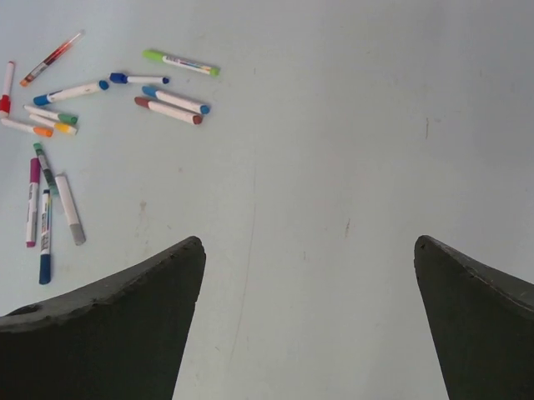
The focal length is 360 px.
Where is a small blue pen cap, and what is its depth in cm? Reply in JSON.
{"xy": [44, 274], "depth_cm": 49.5}
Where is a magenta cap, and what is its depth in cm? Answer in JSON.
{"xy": [34, 160], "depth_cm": 56.1}
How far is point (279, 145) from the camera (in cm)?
44.2
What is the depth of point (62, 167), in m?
0.55
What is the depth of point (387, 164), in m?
0.40
